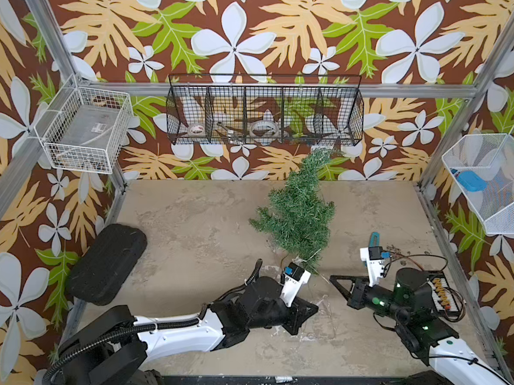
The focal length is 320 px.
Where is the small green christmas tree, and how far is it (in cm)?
(297, 216), 79.0 cm
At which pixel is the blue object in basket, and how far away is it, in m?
(473, 181), 0.874 m
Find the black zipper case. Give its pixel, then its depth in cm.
(110, 255), 95.6 cm
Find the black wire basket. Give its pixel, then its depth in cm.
(256, 109), 98.6 cm
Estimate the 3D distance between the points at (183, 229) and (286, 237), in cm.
44.4
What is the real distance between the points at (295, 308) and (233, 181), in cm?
67.7
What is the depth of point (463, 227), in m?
1.050
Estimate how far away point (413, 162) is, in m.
1.203
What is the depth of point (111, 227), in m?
1.027
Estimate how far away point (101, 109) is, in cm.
95.3
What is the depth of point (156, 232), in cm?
109.6
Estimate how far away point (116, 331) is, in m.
0.496
